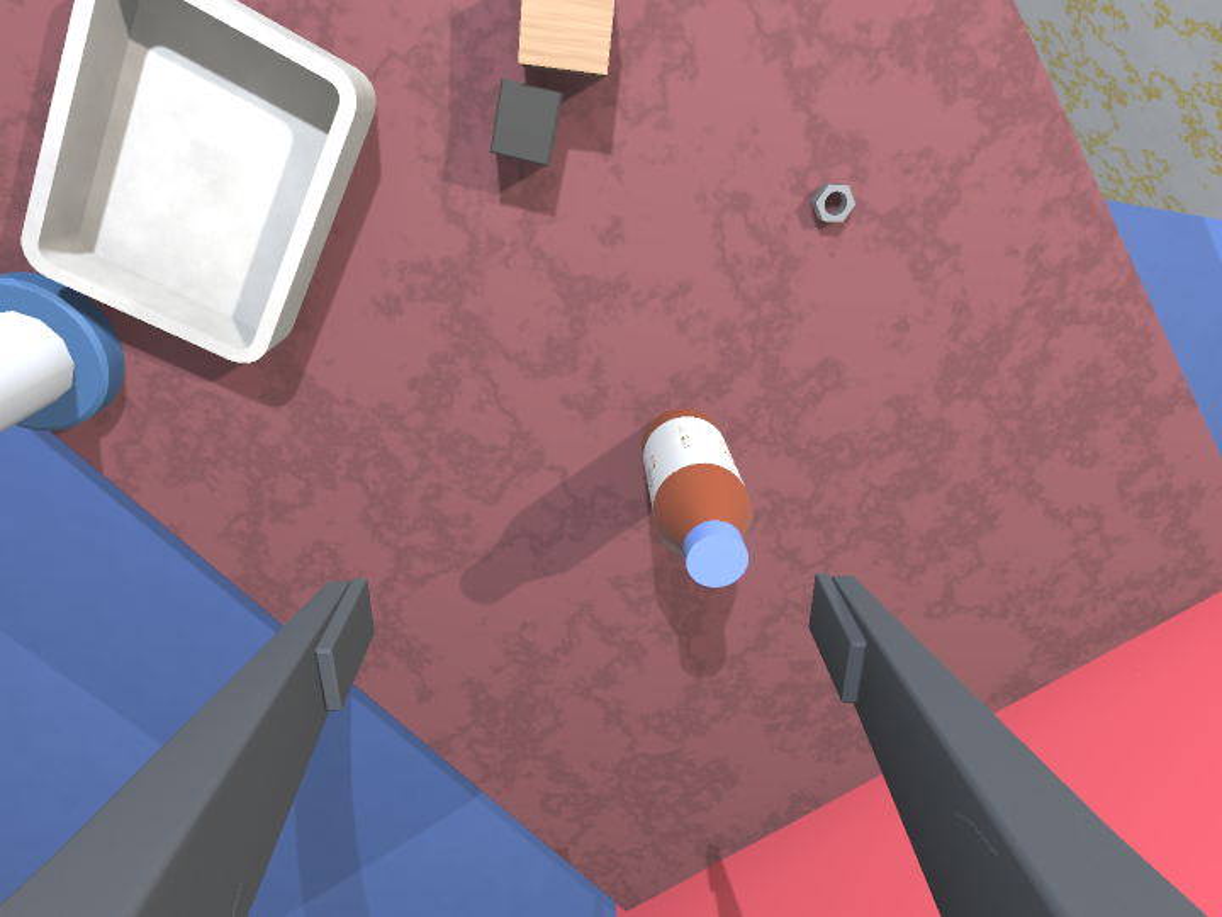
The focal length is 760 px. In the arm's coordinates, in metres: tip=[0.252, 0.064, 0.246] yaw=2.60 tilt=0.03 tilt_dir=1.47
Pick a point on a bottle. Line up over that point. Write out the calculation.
Bottle: pixel (698, 496)
Going straight down, the gripper lands at: (582, 255)
Error right in the image ≈ 0.057 m
Error up in the image ≈ -0.100 m
Image right, in the arm's axes = (cos(yaw), sin(yaw)) = (cos(2.60), sin(2.60)) = (-0.857, 0.516)
Image up, in the arm's axes = (-sin(yaw), cos(yaw)) = (-0.516, -0.857)
Move = error right * image right + error up * image up = 0.057 * (-0.857, 0.516) + (-0.100) * (-0.516, -0.857) = (0.003, 0.115) m
Target = tip + move = (0.252, 0.064) + (0.003, 0.115) = (0.255, 0.179) m
Distance to move = sqrt(0.003^2 + 0.115^2) = 0.115 m
Lined up to begin with (within 0.02 m)? 0.115 >= 0.02, so no
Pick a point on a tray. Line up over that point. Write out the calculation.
Tray: pixel (194, 167)
Going straight down, the gripper lands at: (582, 255)
Error right in the image ≈ -0.208 m
Error up in the image ≈ 0.047 m
Image right, in the arm's axes = (cos(yaw), sin(yaw)) = (cos(2.60), sin(2.60)) = (-0.857, 0.516)
Image up, in the arm's axes = (-sin(yaw), cos(yaw)) = (-0.516, -0.857)
Move = error right * image right + error up * image up = -0.208 * (-0.857, 0.516) + 0.047 * (-0.516, -0.857) = (0.154, -0.148) m
Target = tip + move = (0.252, 0.064) + (0.154, -0.148) = (0.406, -0.084) m
Distance to move = sqrt(0.154^2 + (-0.148)^2) = 0.214 m
Lined up to begin with (within 0.02 m)? 0.214 >= 0.02, so no
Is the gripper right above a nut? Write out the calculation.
Nut: pixel (844, 206)
Going straight down, the gripper lands at: (582, 255)
Error right in the image ≈ 0.146 m
Error up in the image ≈ 0.028 m
Image right, in the arm's axes = (cos(yaw), sin(yaw)) = (cos(2.60), sin(2.60)) = (-0.857, 0.516)
Image up, in the arm's axes = (-sin(yaw), cos(yaw)) = (-0.516, -0.857)
Move = error right * image right + error up * image up = 0.146 * (-0.857, 0.516) + 0.028 * (-0.516, -0.857) = (-0.140, 0.051) m
Target = tip + move = (0.252, 0.064) + (-0.140, 0.051) = (0.112, 0.115) m
Distance to move = sqrt((-0.140)^2 + 0.051^2) = 0.149 m
Lined up (within 0.02 m)? 0.149 >= 0.02, so no
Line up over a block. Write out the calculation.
Block: pixel (525, 123)
Going straight down, the gripper lands at: (582, 255)
Error right in the image ≈ -0.028 m
Error up in the image ≈ 0.070 m
Image right, in the arm's axes = (cos(yaw), sin(yaw)) = (cos(2.60), sin(2.60)) = (-0.857, 0.516)
Image up, in the arm's axes = (-sin(yaw), cos(yaw)) = (-0.516, -0.857)
Move = error right * image right + error up * image up = -0.028 * (-0.857, 0.516) + 0.070 * (-0.516, -0.857) = (-0.012, -0.074) m
Target = tip + move = (0.252, 0.064) + (-0.012, -0.074) = (0.240, -0.010) m
Distance to move = sqrt((-0.012)^2 + (-0.074)^2) = 0.075 m
Lined up to begin with (within 0.02 m)? 0.075 >= 0.02, so no
